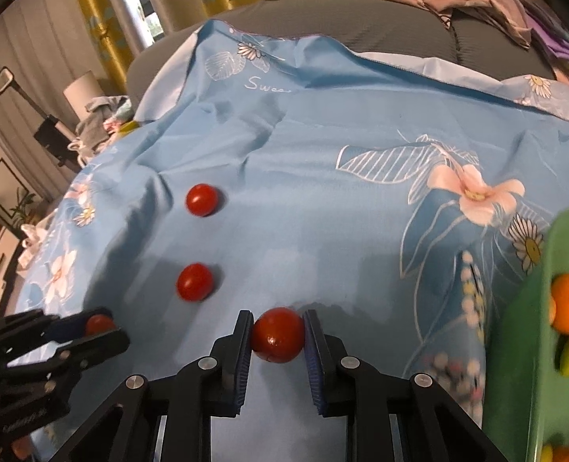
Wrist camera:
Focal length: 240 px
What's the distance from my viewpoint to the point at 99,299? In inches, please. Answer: 6.3 in.
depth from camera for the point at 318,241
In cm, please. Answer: 18.2 cm.
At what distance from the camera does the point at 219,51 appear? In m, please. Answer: 0.377 m.
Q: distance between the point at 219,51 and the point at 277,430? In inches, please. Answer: 22.0 in.
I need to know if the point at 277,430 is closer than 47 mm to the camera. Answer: No.
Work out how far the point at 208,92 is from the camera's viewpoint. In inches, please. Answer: 15.1 in.
